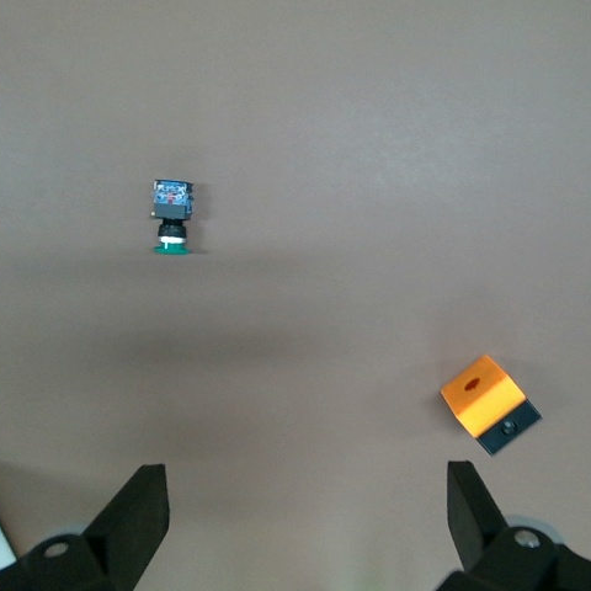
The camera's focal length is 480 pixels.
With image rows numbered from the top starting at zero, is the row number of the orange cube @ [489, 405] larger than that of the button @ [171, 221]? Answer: yes
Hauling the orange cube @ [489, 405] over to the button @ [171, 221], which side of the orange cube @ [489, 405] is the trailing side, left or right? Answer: right
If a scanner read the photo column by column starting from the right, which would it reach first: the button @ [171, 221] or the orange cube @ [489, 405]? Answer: the orange cube
